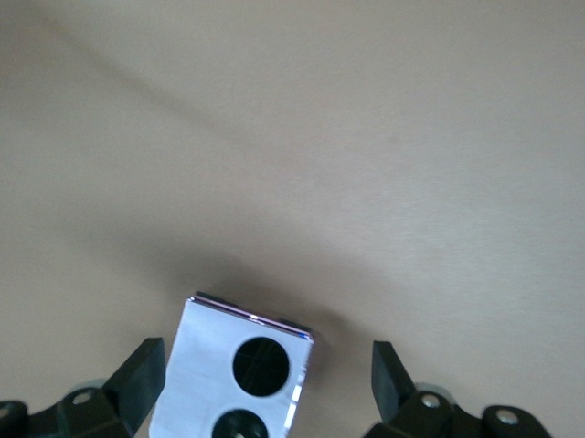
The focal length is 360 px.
The spot at (157, 186) to the spot at (239, 370), how far in inches?
=> 4.8 inches.
The spot at (270, 240) or the spot at (239, 370), farther from camera?
=> The spot at (270, 240).
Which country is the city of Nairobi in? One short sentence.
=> Nairobi is in Kenya.
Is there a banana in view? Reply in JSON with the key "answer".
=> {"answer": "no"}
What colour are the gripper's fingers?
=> Black
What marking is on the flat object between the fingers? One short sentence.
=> It has dark round circles on its pale face.
